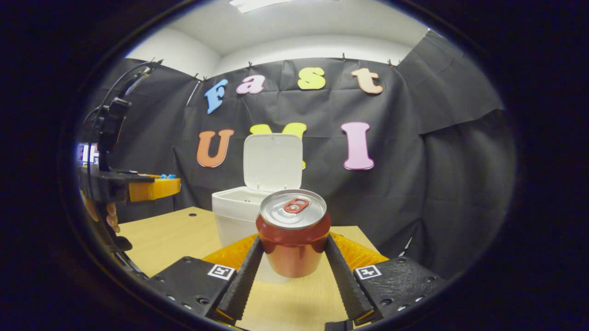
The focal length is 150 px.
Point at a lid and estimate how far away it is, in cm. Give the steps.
Pixel: (273, 150)
Opposite edges: (243, 162), (302, 162)
Apparent size = 302 - 243 = 59 px
Real size ≈ 19.2 cm
Depth = focal length * real size / apparent size = 150 * 19.2 / 59 = 48.8 cm
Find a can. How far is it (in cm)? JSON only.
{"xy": [293, 221], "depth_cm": 10.5}
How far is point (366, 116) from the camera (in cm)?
73.5
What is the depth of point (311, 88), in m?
0.845
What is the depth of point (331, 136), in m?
0.798
